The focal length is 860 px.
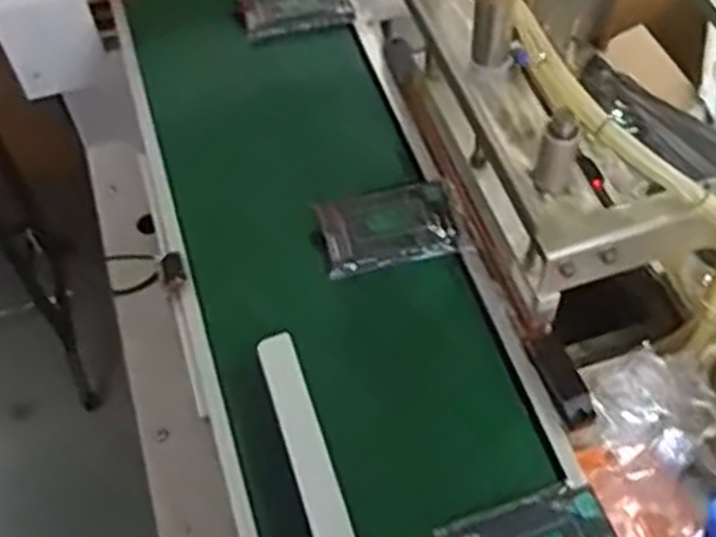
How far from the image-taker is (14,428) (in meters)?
1.624

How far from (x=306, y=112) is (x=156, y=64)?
22.5 centimetres

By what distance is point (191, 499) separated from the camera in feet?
2.811

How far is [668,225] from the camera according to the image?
0.661m

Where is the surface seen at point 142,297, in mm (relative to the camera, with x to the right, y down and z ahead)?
(-234, 31, 952)

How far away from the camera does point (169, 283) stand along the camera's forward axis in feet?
2.793

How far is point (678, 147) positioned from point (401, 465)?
0.465m

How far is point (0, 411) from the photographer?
163.0 cm

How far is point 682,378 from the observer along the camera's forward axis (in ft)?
2.814

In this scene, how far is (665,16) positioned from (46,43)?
1.129 m

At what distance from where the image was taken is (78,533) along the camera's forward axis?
1.572 meters

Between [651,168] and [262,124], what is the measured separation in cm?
72.3

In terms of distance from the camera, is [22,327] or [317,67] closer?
[317,67]

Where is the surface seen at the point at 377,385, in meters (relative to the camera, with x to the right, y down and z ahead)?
(0.020, 0.117, 0.875)

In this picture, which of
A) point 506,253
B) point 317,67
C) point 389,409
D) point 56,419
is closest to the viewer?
point 506,253

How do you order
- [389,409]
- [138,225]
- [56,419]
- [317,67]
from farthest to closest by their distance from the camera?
1. [56,419]
2. [317,67]
3. [138,225]
4. [389,409]

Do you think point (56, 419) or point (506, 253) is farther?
point (56, 419)

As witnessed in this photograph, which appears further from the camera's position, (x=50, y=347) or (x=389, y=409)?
(x=50, y=347)

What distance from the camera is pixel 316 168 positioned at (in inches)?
51.29

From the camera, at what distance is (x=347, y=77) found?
127.5cm

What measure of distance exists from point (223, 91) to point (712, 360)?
753 mm

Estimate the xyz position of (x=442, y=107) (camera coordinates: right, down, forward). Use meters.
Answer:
(0.089, -0.169, 0.891)

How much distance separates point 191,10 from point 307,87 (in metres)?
0.200
